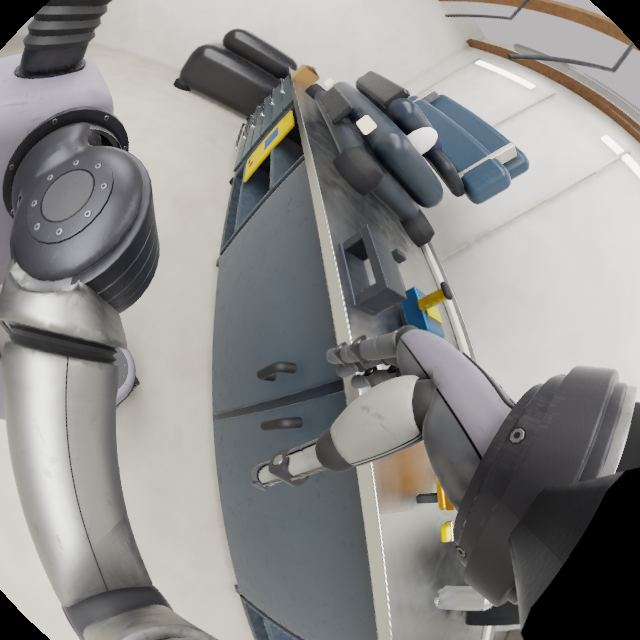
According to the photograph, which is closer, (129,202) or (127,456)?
(129,202)

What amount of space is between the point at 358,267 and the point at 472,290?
4.924 feet

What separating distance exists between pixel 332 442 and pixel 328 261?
0.415 m

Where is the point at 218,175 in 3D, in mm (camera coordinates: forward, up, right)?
(1647, 1136, -798)

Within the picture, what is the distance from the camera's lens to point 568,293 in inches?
40.99

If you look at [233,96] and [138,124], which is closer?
[138,124]

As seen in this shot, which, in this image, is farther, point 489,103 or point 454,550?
point 489,103

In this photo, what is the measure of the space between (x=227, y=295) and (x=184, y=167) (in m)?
1.246

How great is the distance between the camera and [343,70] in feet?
7.443

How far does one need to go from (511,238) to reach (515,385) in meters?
1.029

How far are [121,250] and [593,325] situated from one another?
1938 millimetres

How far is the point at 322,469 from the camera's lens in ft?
0.285

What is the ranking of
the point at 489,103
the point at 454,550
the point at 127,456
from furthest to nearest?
the point at 489,103 > the point at 127,456 > the point at 454,550

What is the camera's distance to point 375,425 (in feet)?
0.243

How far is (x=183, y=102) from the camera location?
1.664 meters

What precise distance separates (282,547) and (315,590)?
6.01 inches

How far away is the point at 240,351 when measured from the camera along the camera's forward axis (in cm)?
80.6

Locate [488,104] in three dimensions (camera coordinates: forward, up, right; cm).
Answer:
(151.5, 226.1, 176.8)

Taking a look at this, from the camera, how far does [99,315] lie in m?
0.096

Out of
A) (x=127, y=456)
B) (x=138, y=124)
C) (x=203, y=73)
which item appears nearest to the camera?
(x=127, y=456)

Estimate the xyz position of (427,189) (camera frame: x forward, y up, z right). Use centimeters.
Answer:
(88.7, 54.3, 44.7)

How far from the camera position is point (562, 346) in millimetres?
1033

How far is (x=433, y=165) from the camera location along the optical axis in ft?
3.022
